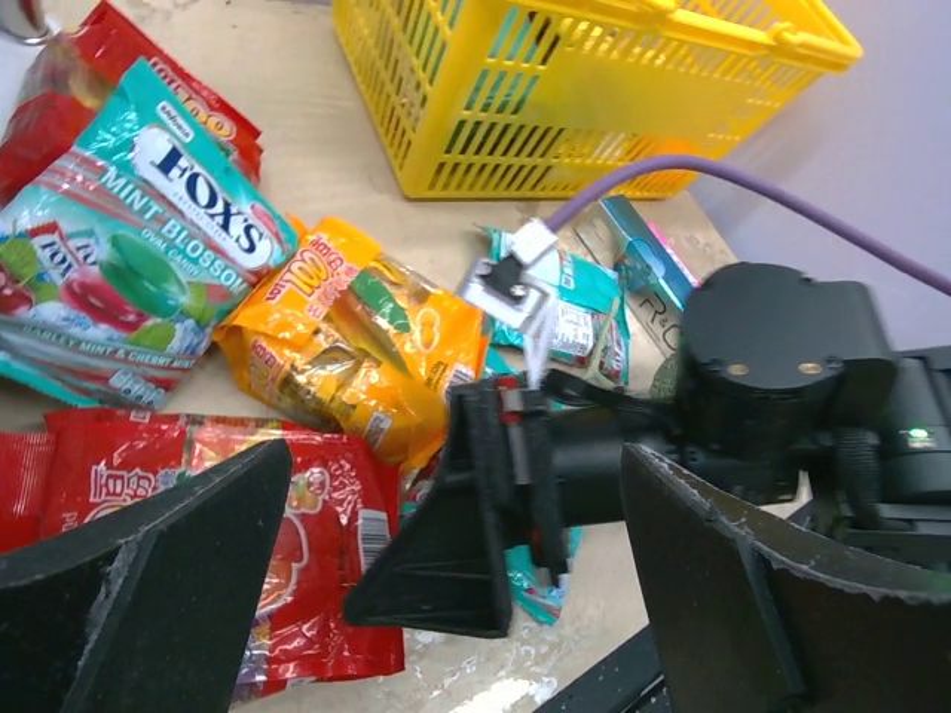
How far in front of the tool tip does the red candy bag at (116, 456) sit along the gripper's pointing direction, ignoring sideways offset (mm)? Return JSON.
=> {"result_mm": 79}
Is the red candy bag at (116, 456) found on the right side of the jaws from the camera's view? Return JSON.
=> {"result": false}
